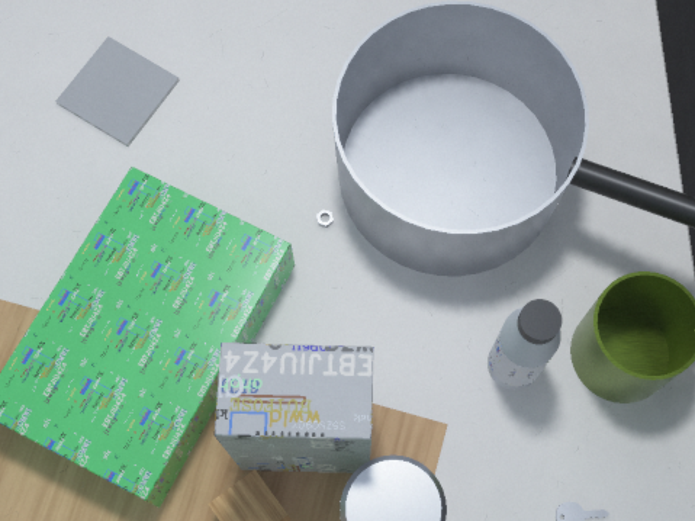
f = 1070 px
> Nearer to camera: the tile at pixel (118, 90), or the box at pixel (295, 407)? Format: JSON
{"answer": "box"}
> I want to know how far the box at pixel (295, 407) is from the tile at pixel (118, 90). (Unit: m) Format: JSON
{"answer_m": 0.396}
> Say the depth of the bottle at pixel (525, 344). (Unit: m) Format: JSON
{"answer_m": 0.763}
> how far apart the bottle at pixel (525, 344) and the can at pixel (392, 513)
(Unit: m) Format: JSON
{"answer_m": 0.152}
